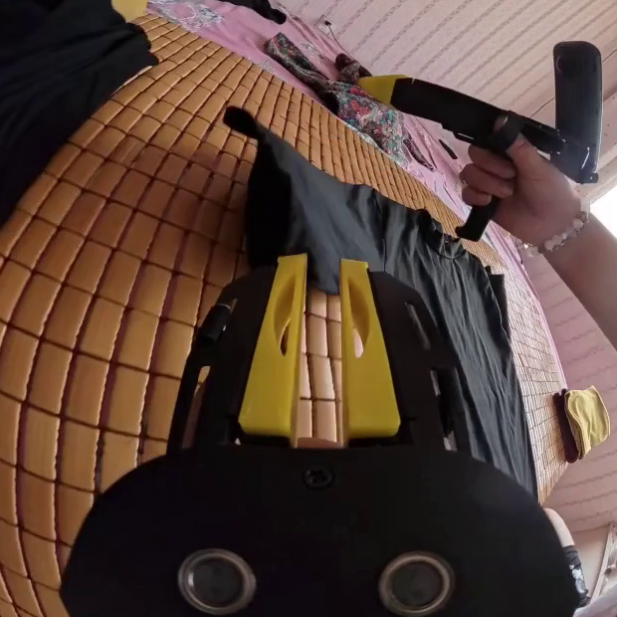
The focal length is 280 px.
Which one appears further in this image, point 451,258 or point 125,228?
point 451,258

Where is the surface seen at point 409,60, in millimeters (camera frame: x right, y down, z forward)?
(565, -1388, 1099)

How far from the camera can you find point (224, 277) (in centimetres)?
21.9

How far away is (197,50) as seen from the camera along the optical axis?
31.0 cm

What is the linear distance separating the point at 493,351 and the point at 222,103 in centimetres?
64.4

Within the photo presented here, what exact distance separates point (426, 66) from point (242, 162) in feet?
5.457

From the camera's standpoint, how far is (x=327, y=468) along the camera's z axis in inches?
2.12

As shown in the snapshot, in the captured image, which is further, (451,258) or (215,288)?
(451,258)

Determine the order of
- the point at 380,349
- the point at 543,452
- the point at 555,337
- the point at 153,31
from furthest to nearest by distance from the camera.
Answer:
1. the point at 555,337
2. the point at 543,452
3. the point at 153,31
4. the point at 380,349

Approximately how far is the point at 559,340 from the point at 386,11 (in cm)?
222.2

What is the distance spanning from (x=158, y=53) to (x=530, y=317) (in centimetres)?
130.0

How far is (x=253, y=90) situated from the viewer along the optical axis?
1.163 feet

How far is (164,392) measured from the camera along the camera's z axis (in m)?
0.160

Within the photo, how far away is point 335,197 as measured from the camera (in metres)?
0.338

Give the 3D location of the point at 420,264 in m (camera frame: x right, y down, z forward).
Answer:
(0.185, -0.069, 0.434)

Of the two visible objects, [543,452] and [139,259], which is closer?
[139,259]

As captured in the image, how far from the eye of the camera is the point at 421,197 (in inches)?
23.23

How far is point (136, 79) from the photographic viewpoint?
0.724 feet

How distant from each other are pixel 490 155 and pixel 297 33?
102.4 cm

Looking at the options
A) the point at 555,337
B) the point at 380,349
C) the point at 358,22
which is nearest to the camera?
the point at 380,349

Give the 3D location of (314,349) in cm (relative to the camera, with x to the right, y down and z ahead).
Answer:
(0.5, 3.6, 24.3)

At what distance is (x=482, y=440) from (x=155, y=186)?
499mm

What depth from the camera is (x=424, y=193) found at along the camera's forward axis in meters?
0.623
